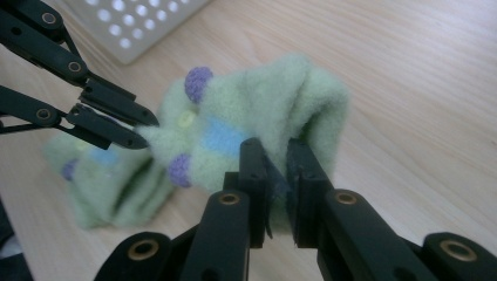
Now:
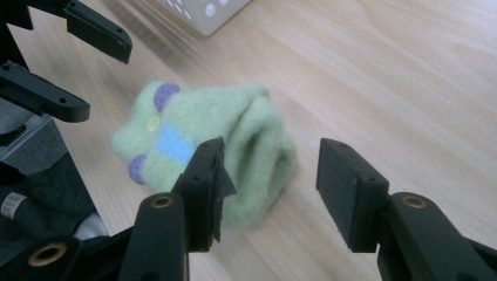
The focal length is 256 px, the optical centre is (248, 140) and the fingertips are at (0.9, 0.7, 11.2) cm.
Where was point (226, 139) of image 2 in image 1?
[96, 162]
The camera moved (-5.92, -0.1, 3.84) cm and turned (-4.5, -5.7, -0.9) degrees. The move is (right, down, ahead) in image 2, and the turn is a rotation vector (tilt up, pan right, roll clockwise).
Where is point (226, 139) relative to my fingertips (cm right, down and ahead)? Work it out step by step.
In image 1: (96, 162)
Lens distortion: small
Corrected for the turn = (96, 162) rotated by (4.5, 5.7, 0.9) degrees = (129, 139)
Parallax in x = 129 - 226 = -97 px
Pixels from centre = 129 - 248 = -119 px
Depth = (focal length * move right - pixels from centre * move ahead) / parallax = (256 * (-5.92) - (-119) * 3.84) / (-97) = (-1515.52 - (-456.96)) / (-97) = -1058.56 / (-97) = 10.9 cm
Right of the camera = (x - centre x) * depth / focal length = (226 - 248) * 10.9 / 256 = -0.9 cm
Down from the camera = (y - centre y) * depth / focal length = (139 - 140) * 10.9 / 256 = 0.0 cm
Offset = (right, down, depth) - fingertips = (-0.9, 0.0, 10.9) - (0.9, 0.7, 11.2) = (-1.8, -0.7, -0.3) cm
Would the fingertips close on that exact spot? yes
